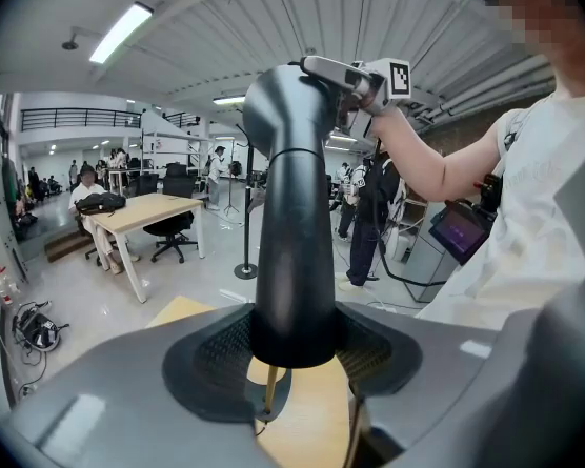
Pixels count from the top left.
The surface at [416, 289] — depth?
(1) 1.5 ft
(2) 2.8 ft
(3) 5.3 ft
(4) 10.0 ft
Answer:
3
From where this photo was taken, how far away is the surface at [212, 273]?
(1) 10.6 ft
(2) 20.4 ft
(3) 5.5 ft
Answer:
3
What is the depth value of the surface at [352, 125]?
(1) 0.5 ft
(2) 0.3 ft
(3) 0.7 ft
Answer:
3
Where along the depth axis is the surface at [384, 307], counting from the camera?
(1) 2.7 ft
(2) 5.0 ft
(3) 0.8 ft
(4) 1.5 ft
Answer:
2
